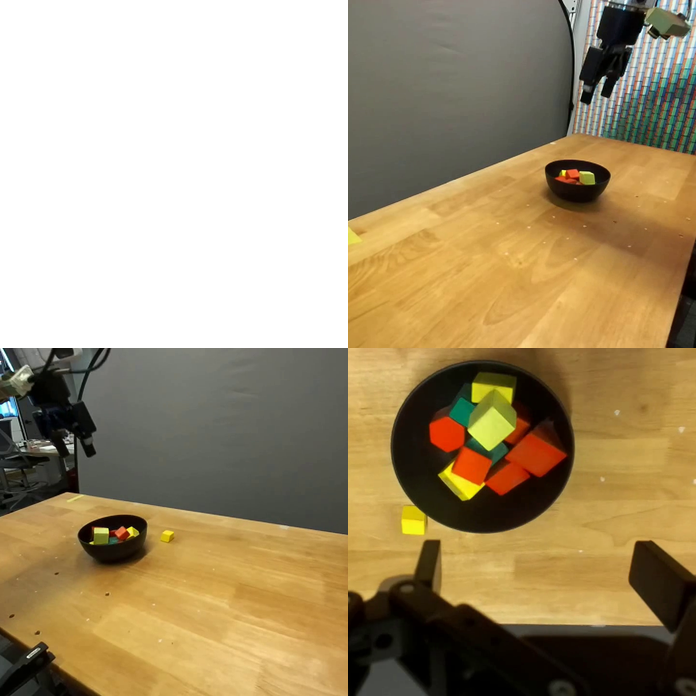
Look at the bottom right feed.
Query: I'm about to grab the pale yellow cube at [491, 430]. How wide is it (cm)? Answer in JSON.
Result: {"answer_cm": 4.4}
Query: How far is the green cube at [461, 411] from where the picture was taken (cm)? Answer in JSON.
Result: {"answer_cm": 33.6}
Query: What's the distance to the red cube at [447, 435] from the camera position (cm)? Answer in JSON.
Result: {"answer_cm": 35.6}
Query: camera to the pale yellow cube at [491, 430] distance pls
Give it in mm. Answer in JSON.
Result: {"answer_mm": 310}
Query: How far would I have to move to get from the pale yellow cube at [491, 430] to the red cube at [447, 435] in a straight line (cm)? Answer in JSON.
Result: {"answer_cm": 6.3}
